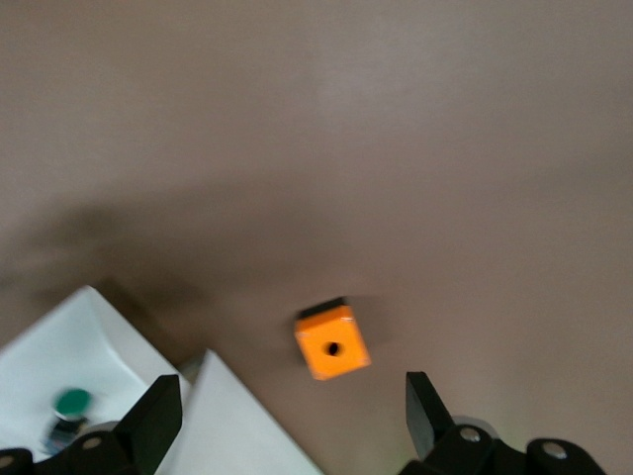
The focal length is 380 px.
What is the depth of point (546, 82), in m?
0.475
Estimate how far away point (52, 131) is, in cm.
46.5
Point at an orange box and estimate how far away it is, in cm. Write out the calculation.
Pixel: (328, 336)
Opposite edges: (317, 306), (342, 373)
Apparent span = sqrt((342 - 317)^2 + (373 - 306)^2) = 72 px
Actual span ≈ 9.8 cm
Distance from the camera = focal length * actual span / apparent span = 380 * 9.8 / 72 = 51.7 cm
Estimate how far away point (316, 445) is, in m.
0.618
